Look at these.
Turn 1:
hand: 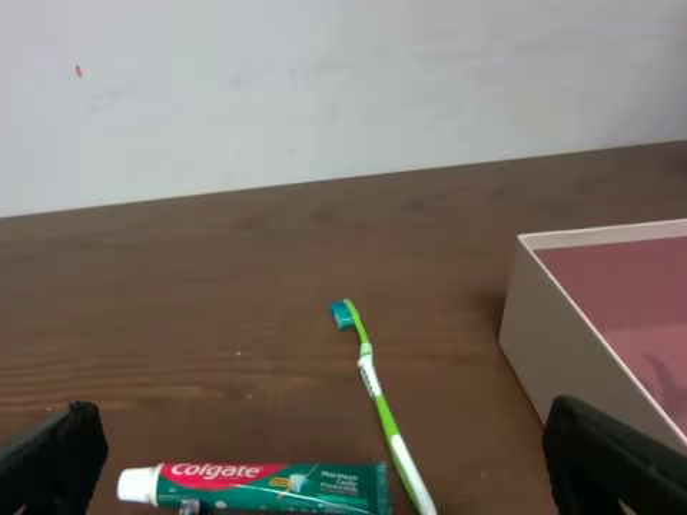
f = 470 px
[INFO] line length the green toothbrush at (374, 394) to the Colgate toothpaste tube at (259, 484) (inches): 3.9
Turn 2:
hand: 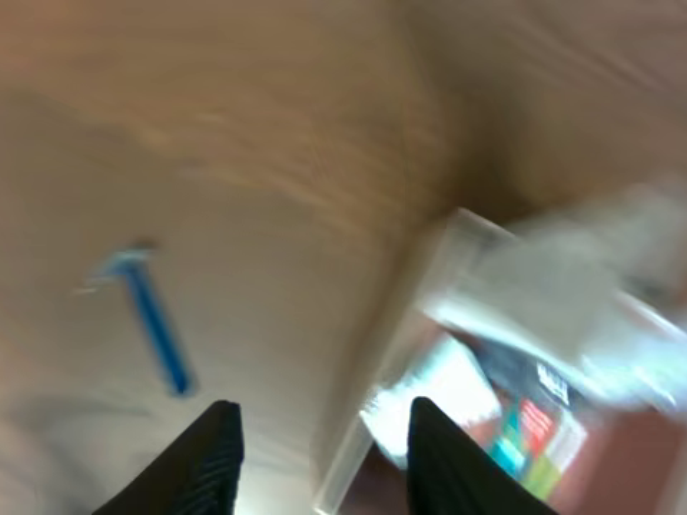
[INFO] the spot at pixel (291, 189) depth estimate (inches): 14.1
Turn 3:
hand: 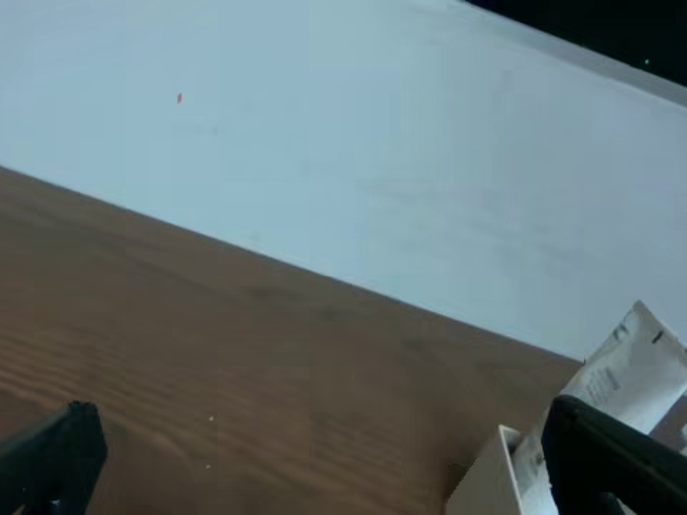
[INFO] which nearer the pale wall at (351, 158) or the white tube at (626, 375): white tube
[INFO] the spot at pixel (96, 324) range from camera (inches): 16.0
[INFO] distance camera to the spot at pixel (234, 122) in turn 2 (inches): 14.1
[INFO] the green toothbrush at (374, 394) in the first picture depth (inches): 12.3
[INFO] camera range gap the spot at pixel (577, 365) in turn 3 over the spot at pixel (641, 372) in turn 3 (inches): 17.2
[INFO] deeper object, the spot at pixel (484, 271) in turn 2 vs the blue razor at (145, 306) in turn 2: blue razor at (145, 306) in turn 2
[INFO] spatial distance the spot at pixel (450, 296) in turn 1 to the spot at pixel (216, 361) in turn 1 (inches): 7.9
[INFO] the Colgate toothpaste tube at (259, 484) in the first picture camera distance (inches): 9.6
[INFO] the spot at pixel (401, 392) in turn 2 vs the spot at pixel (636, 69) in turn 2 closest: spot at pixel (401, 392) in turn 2
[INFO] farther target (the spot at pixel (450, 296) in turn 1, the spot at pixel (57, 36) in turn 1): spot at pixel (57, 36) in turn 1
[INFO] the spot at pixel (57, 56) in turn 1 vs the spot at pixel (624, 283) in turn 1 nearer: spot at pixel (624, 283) in turn 1
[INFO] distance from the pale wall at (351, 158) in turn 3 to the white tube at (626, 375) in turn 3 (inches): 16.0
